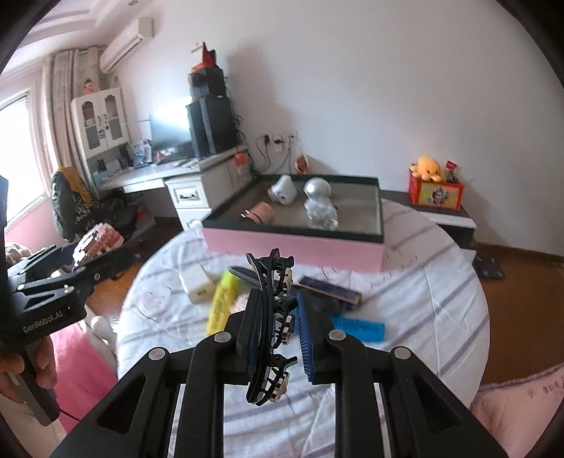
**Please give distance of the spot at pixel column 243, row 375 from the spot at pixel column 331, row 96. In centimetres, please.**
136 centimetres

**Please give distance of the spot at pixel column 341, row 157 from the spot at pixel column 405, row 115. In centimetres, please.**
50 centimetres

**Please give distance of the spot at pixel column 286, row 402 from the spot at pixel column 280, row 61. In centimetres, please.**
151 centimetres

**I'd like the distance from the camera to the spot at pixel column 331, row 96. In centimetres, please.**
104 centimetres

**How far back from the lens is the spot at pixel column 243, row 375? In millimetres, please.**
60 millimetres

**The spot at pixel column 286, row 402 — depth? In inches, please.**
6 inches

